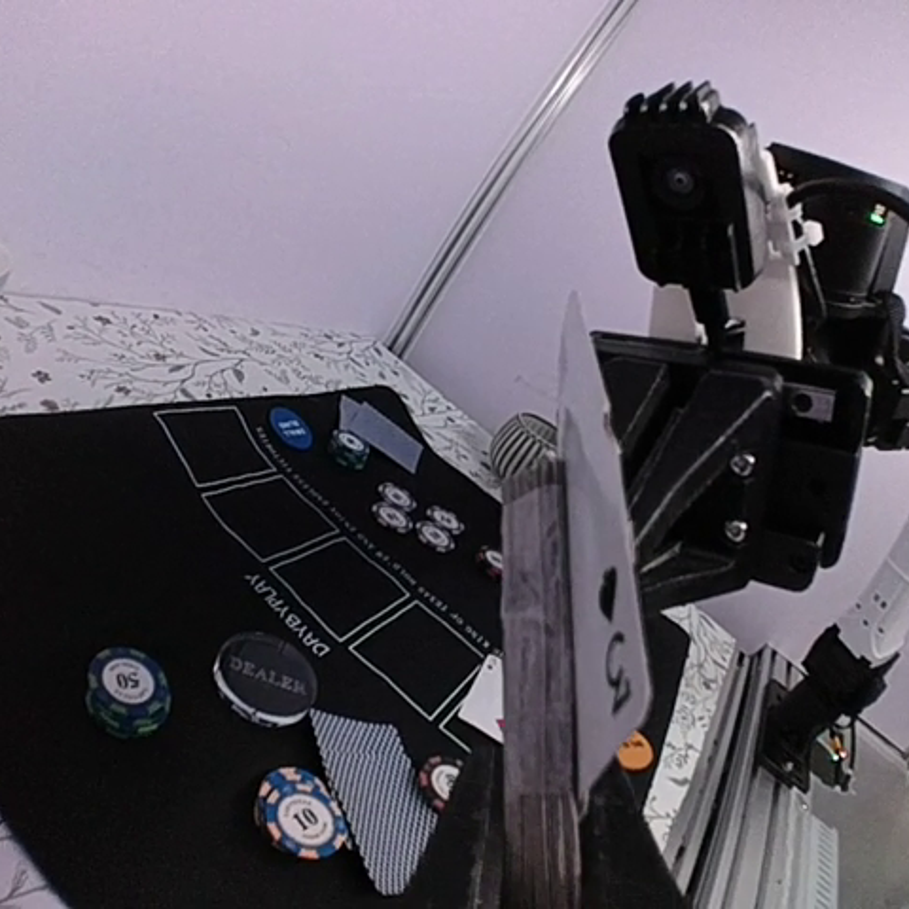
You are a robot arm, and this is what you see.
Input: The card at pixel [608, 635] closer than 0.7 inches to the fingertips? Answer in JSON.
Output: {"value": false}
